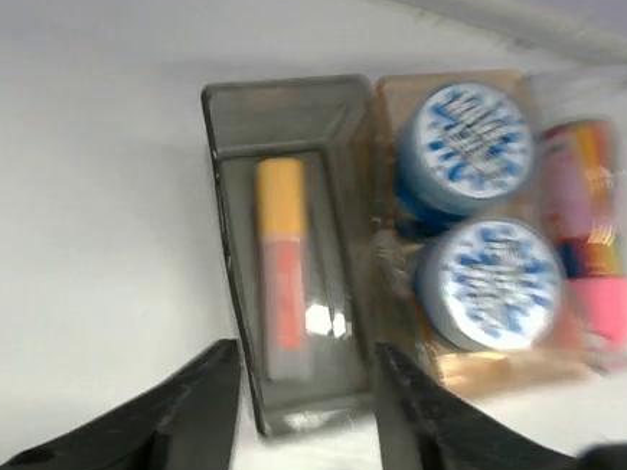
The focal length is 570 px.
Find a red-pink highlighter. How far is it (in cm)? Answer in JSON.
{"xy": [577, 146], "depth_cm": 32.8}
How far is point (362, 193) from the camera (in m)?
0.30
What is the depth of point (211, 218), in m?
0.32
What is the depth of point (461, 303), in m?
0.26
